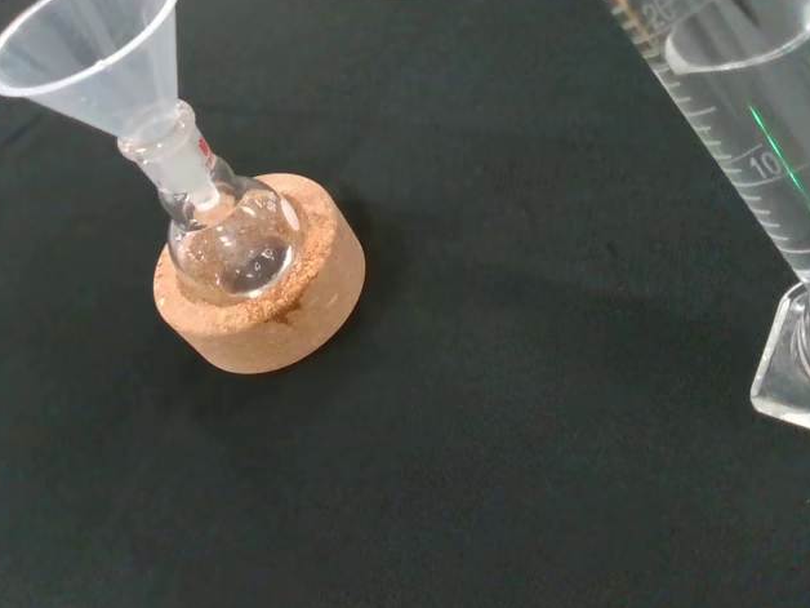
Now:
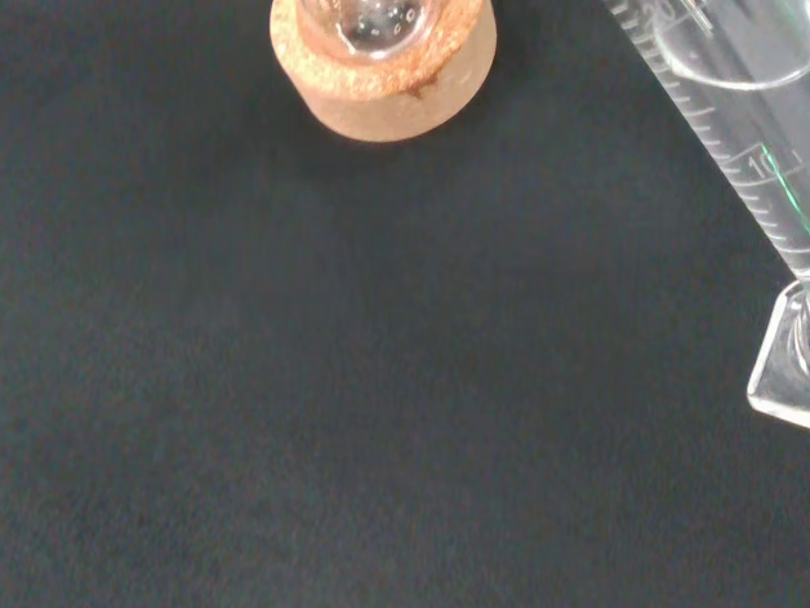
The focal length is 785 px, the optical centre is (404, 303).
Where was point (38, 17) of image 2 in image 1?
out of view
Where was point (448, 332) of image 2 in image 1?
[333, 550]
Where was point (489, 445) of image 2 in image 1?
out of view
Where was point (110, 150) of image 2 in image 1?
[16, 425]
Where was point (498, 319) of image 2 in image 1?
[382, 528]
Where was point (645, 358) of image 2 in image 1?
[531, 544]
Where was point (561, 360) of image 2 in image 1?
[448, 562]
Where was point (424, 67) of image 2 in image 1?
[286, 295]
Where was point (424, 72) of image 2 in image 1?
[286, 300]
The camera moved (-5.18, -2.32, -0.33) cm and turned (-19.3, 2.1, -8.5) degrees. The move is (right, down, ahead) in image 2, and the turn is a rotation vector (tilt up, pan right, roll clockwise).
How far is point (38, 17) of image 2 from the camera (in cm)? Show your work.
In image 1: out of view, so can't triangulate
Estimated depth ~ 36.3 cm
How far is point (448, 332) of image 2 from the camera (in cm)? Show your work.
In image 1: (333, 550)
Lens distortion: small
Corrected for the turn = (333, 550) rotated by (19.3, -2.1, 8.5) degrees = (292, 265)
Parallax in x = 292 - 448 = -156 px
Pixels from centre = 292 - 404 = -112 px
Depth = (focal length * move right - pixels from centre * move ahead) / parallax = (785 * (-5.18) - (-112) * (-0.33)) / (-156) = (-4066.3 - 36.96) / (-156) = -4103.26 / (-156) = 26.3 cm
